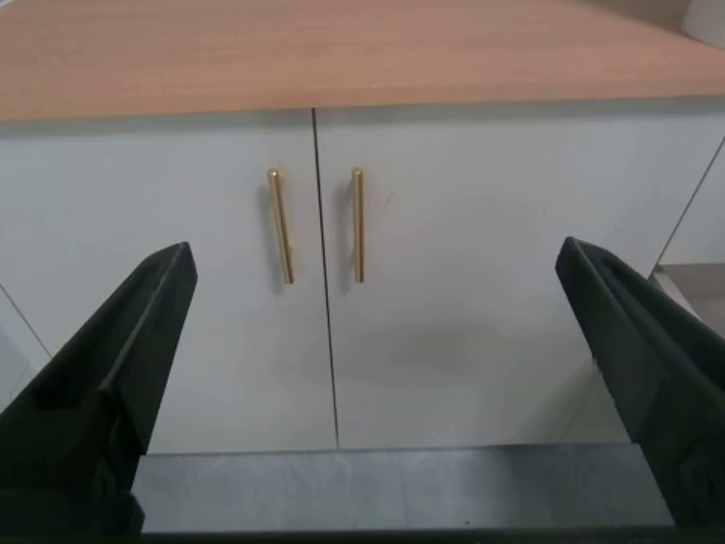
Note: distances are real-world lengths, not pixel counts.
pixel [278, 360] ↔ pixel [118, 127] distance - 0.400 m
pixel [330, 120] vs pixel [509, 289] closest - pixel [330, 120]
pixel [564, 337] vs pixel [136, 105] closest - pixel [136, 105]
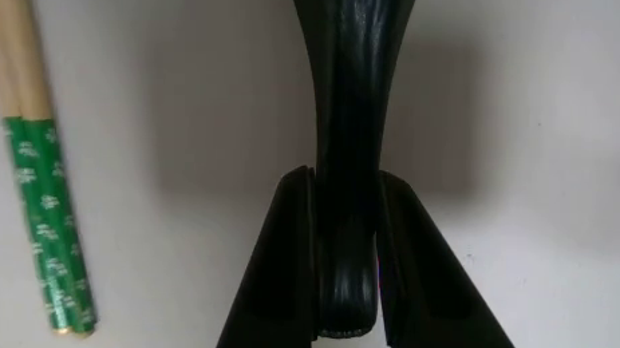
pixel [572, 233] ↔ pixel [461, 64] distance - 0.073 m
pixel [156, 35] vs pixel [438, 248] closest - pixel [438, 248]
